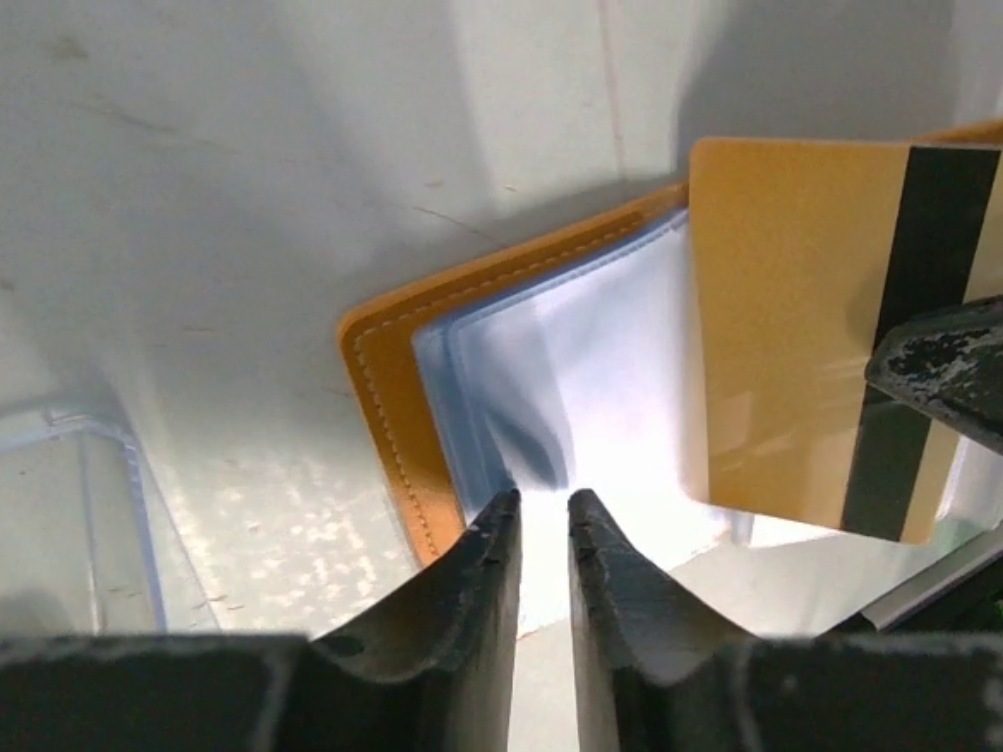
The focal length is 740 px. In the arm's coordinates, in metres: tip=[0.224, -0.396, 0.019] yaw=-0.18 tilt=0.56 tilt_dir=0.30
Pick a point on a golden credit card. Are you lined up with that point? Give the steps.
Golden credit card: at (798, 326)
Where the gripper would land: (519, 483)
Error right in the image ≈ 0.050 m
Error up in the image ≈ 0.034 m
Image right, in the arm's axes = (cos(yaw), sin(yaw)) = (cos(-0.18), sin(-0.18)) = (0.984, -0.179)
Image up, in the arm's axes = (-sin(yaw), cos(yaw)) = (0.179, 0.984)
Move = error right × image right + error up × image up = 0.050 × (0.984, -0.179) + 0.034 × (0.179, 0.984) = (0.055, 0.025) m
Target = tip + move = (0.224, -0.396) + (0.055, 0.025) = (0.279, -0.371) m
Distance to move = √(0.055² + 0.025²) = 0.060 m
Lined up (within 0.02 m)? 0.060 ≥ 0.02, so no
